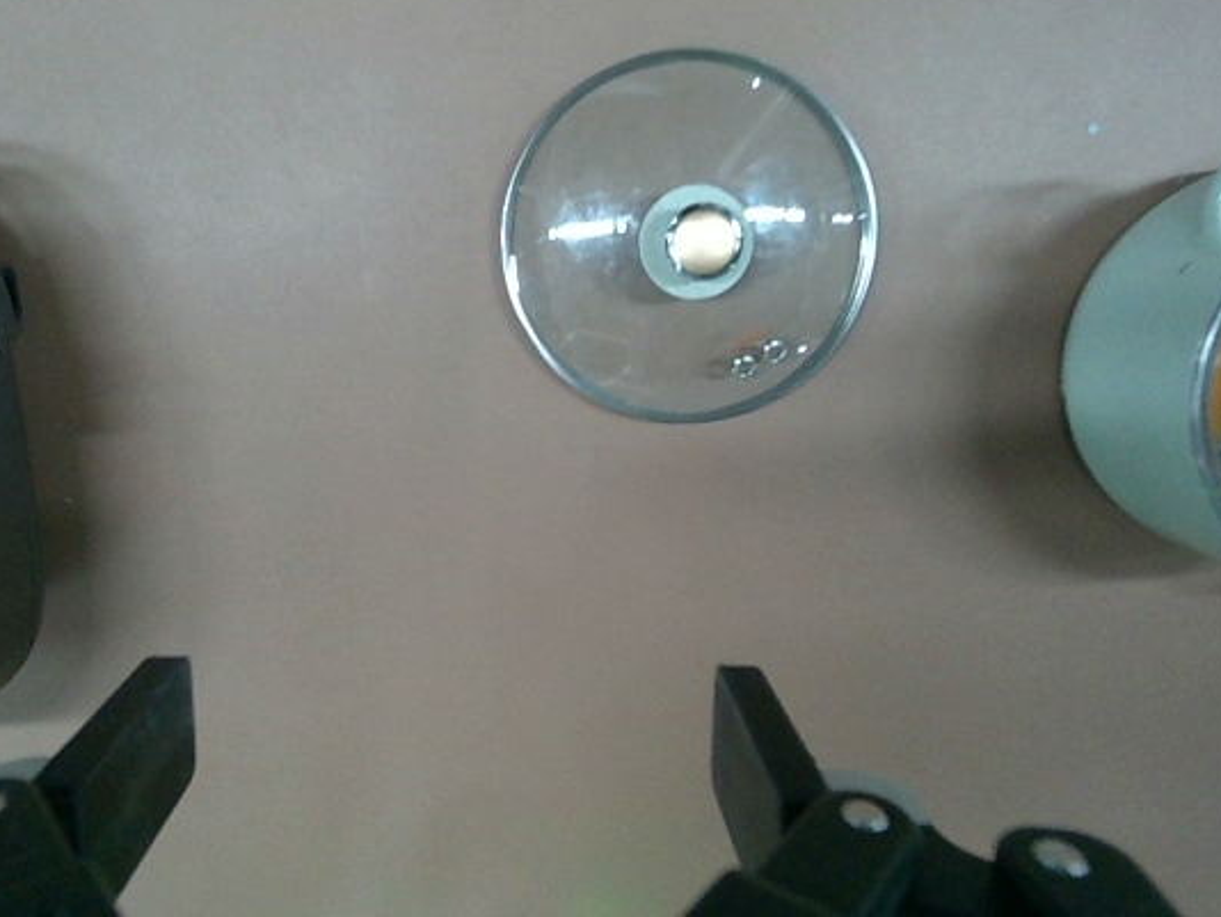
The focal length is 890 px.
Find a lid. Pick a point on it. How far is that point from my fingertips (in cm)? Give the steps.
Where the fingertips would meet: at (454, 713), depth ≈ 16.4 cm
Lid: at (689, 209), depth ≈ 53.2 cm
Ahead = object depth − fingertip depth = 53.2 − 16.4 = 36.8 cm
Right of the fingertips ≈ 11.8 cm
Down from the fingertips ≈ -16.4 cm
Distance = √(ahead² + right² + down²) = √(36.8² + 11.8² + (-16.4)²) = 42.0 cm
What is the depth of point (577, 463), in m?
0.603
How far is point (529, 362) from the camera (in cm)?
59.5
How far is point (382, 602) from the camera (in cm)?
62.2
